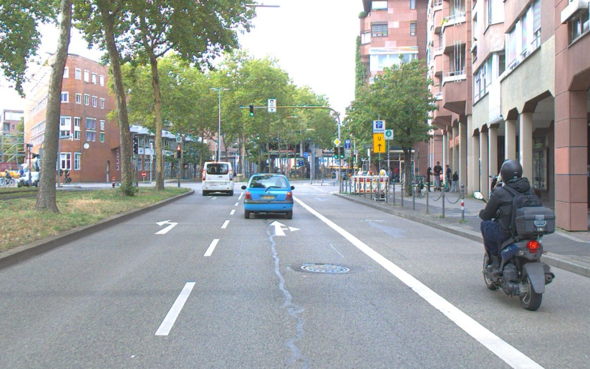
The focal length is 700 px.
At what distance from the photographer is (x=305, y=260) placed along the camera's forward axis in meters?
11.7

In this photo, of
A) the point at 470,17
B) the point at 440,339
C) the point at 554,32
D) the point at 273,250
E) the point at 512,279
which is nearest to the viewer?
the point at 440,339

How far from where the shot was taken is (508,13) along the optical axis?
82.0 feet

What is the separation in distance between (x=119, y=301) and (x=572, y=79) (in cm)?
1186

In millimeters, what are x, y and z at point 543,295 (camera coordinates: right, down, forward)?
(2619, 1111, 7373)

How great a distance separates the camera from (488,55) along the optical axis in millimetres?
31460

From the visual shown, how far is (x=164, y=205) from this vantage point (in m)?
27.7

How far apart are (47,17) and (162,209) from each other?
29.9 metres

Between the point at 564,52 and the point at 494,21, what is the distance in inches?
552

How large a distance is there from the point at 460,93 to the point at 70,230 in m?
27.4

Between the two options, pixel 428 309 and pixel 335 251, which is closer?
pixel 428 309

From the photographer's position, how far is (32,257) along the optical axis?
1160 centimetres

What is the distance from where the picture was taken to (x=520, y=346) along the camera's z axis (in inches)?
247

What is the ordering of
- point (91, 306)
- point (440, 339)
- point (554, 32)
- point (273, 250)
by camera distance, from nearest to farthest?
point (440, 339)
point (91, 306)
point (273, 250)
point (554, 32)

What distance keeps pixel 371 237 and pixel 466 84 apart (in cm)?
2377

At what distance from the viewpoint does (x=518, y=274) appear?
315 inches

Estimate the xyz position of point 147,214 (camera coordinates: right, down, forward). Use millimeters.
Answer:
(-4709, 929, 22244)

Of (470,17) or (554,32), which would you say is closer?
(554,32)

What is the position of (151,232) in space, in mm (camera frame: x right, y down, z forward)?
(-3322, 1071, 16086)

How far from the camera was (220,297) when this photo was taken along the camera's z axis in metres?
8.24

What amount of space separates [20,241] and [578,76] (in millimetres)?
12079

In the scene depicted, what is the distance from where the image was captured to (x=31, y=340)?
6132 millimetres

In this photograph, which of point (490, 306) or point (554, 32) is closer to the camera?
point (490, 306)
